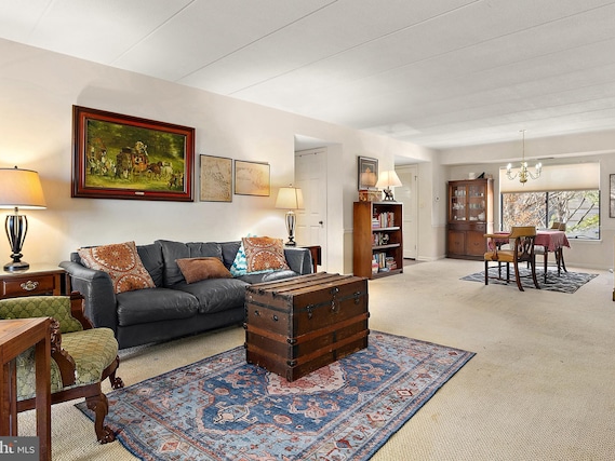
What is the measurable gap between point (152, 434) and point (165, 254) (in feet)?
6.79

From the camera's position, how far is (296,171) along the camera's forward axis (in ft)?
22.4

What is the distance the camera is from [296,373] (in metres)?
2.48

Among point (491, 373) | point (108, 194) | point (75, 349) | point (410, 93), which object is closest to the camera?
point (75, 349)

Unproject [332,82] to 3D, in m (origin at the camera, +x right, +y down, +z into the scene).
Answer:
(0.26, -1.57, 4.16)

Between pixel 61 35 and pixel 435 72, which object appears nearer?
pixel 61 35

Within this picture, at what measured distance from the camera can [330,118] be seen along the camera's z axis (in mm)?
5666

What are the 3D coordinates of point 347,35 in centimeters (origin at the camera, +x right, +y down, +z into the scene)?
(31, -152, 304)

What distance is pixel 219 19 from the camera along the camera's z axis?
283cm

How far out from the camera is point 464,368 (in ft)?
8.80

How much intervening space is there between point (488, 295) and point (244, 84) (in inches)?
154

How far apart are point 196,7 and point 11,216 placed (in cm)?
210

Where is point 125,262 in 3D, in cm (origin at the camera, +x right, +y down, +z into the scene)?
(-151, 27, 327)

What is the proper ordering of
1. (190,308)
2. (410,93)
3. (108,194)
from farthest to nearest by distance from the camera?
1. (410,93)
2. (108,194)
3. (190,308)

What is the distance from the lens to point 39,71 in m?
3.31

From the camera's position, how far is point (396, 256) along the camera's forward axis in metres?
7.04

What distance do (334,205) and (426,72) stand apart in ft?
9.21

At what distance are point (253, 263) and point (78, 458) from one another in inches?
96.2

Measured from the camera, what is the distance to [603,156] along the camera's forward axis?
286 inches

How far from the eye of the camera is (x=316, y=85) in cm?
426

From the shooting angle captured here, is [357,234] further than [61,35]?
Yes

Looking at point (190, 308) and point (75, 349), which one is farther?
point (190, 308)

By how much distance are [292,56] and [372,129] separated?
10.3ft
